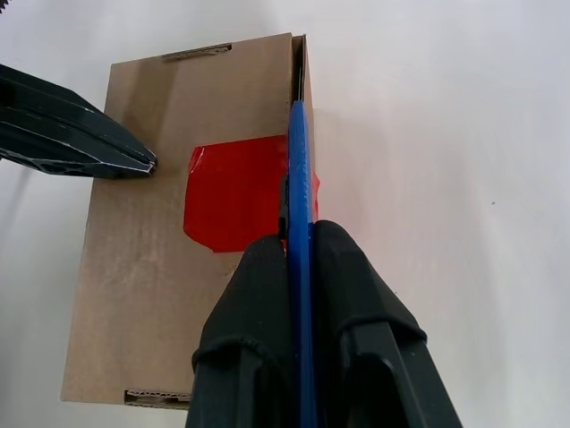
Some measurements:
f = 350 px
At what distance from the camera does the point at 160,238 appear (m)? About 0.125 m from the camera.
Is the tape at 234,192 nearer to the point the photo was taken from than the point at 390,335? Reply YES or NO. NO
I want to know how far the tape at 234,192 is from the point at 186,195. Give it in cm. They're about 1.9 cm apart.
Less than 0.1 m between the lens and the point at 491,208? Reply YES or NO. NO
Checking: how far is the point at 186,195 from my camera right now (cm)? 12.9 cm, roughly.
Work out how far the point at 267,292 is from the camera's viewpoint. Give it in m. 0.065 m or so.
